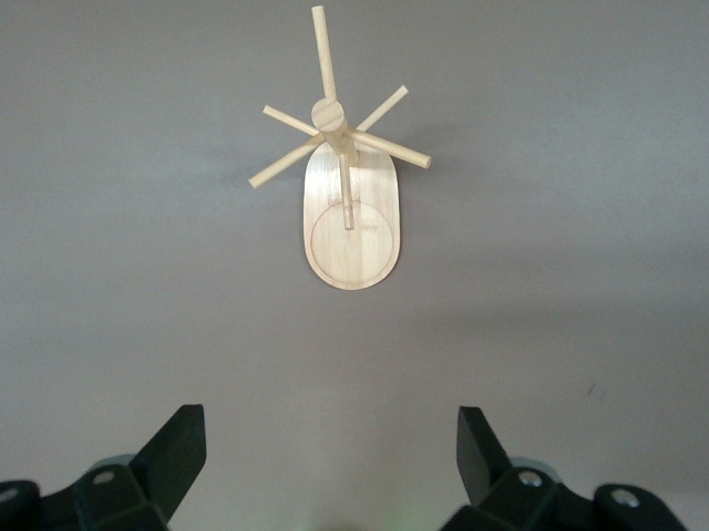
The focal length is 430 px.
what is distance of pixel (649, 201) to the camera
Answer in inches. 23.7 in
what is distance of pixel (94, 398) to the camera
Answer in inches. 26.6 in
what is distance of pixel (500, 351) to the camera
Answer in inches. 25.2 in
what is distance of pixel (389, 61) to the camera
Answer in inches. 23.2 in
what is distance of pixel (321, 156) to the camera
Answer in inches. 23.7 in
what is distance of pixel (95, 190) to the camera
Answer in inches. 24.8 in
